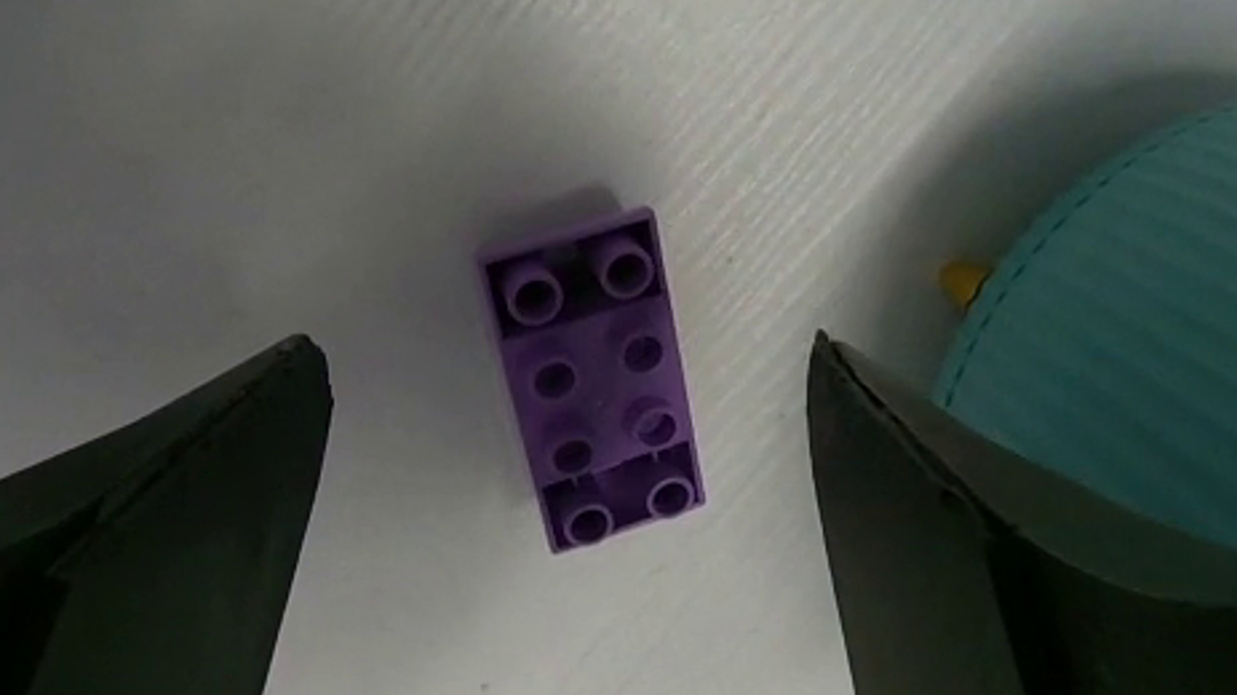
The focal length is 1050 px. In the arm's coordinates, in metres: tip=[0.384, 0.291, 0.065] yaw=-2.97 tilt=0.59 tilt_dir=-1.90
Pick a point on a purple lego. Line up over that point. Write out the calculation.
Purple lego: pixel (583, 316)
Where the gripper would land: (518, 277)
Error right in the image ≈ 0.012 m
Error up in the image ≈ -0.009 m
Image right, in the arm's axes = (cos(yaw), sin(yaw)) = (cos(-2.97), sin(-2.97)) = (-0.985, -0.171)
Image up, in the arm's axes = (-sin(yaw), cos(yaw)) = (0.171, -0.985)
Move = error right × image right + error up × image up = 0.012 × (-0.985, -0.171) + (-0.009) × (0.171, -0.985) = (-0.013, 0.007) m
Goal = tip + move = (0.384, 0.291) + (-0.013, 0.007) = (0.371, 0.298) m
Distance to move = √((-0.013)² + 0.007²) = 0.015 m
Lined up before moving (within 0.02 m)? 0.015 < 0.02, so yes
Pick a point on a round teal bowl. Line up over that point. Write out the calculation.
Round teal bowl: pixel (1216, 324)
Where the gripper would land: (518, 277)
Error right in the image ≈ 0.096 m
Error up in the image ≈ 0.002 m
Image right, in the arm's axes = (cos(yaw), sin(yaw)) = (cos(-2.97), sin(-2.97)) = (-0.985, -0.171)
Image up, in the arm's axes = (-sin(yaw), cos(yaw)) = (0.171, -0.985)
Move = error right × image right + error up × image up = 0.096 × (-0.985, -0.171) + 0.002 × (0.171, -0.985) = (-0.094, -0.018) m
Goal = tip + move = (0.384, 0.291) + (-0.094, -0.018) = (0.290, 0.273) m
Distance to move = √((-0.094)² + (-0.018)²) = 0.096 m
Lined up before moving (within 0.02 m)? 0.096 ≥ 0.02, so no
